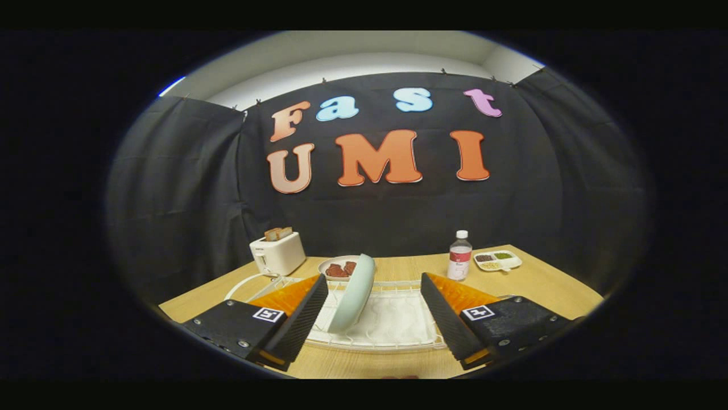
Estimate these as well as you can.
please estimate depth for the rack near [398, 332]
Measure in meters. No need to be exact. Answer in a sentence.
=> The z-distance from the camera to the rack near [398, 332] is 0.28 m.
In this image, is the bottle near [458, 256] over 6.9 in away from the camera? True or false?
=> True.
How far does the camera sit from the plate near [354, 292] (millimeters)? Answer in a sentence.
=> In camera coordinates, the plate near [354, 292] has a depth of 229 mm.
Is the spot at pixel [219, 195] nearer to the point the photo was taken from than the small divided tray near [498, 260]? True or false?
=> False.
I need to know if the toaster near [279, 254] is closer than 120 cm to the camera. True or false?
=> True.
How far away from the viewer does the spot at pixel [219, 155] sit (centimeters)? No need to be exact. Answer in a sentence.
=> The estimated depth of the spot at pixel [219, 155] from the camera is 75 cm.
